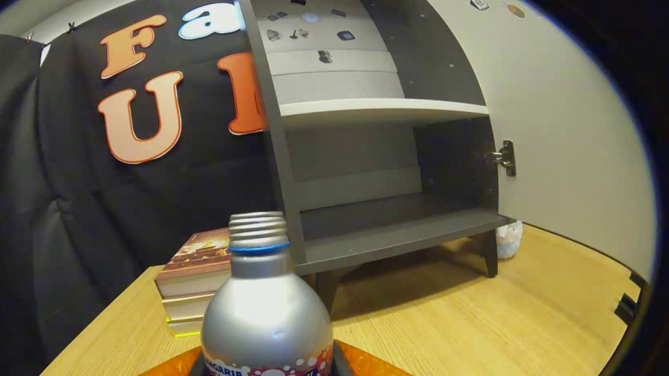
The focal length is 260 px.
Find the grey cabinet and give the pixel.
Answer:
(390, 219)

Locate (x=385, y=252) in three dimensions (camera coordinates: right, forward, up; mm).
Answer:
(68, 324, -92)

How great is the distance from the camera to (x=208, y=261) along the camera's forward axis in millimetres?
372

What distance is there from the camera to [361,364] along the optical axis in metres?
0.100

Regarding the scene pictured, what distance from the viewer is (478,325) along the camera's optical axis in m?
0.293

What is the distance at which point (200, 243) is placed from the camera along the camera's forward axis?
0.481 m

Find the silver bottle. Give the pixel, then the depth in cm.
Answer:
[266,340], 8.0 cm

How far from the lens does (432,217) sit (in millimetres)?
429

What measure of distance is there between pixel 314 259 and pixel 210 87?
684 mm

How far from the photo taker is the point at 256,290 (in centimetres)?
9.5

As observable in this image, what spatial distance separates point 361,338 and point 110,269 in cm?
89.1

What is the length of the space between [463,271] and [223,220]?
0.664 metres

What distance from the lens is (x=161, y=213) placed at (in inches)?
27.08

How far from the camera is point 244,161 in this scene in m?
0.725

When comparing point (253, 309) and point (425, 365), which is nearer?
point (253, 309)

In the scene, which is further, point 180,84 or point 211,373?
point 180,84

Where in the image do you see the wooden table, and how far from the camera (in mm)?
(479, 332), 276 mm

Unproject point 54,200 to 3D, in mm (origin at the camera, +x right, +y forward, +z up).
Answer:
(-908, 486, 15)

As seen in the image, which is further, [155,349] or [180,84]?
[180,84]

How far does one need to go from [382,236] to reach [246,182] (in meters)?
0.496
